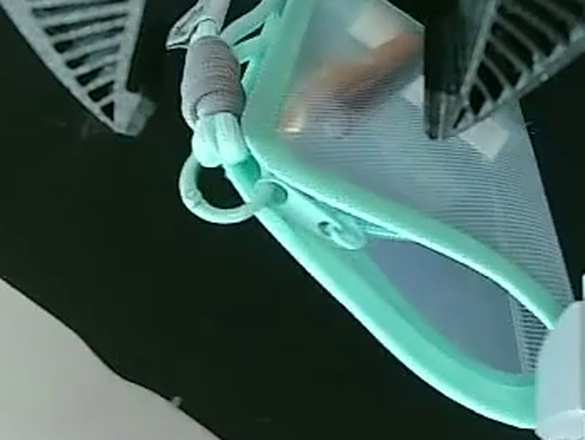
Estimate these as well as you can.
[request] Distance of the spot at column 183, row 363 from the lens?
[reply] Approx. 0.532 metres
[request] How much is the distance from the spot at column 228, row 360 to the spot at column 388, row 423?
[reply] Approx. 0.126 metres
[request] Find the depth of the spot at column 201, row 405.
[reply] Approx. 0.557 metres
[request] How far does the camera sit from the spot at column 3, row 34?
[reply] Approx. 0.430 metres
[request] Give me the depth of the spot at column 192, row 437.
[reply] Approx. 0.496 metres
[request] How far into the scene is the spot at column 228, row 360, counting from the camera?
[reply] Approx. 0.527 metres
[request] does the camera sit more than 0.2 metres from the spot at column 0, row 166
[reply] Yes
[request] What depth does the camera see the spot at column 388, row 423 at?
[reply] Approx. 0.546 metres
